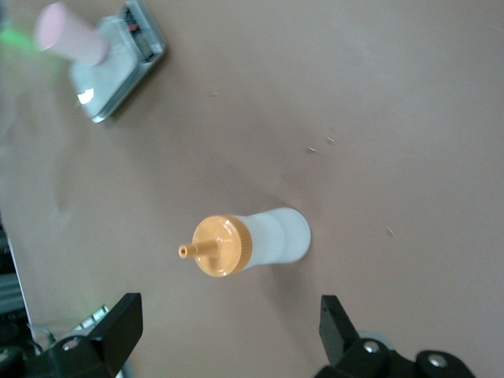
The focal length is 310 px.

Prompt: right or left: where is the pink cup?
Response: left

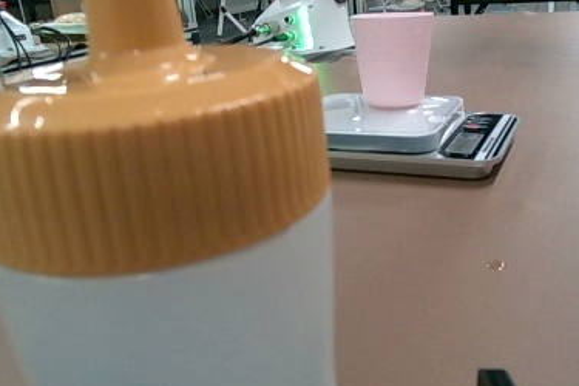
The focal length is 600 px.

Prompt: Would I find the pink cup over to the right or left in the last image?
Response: right

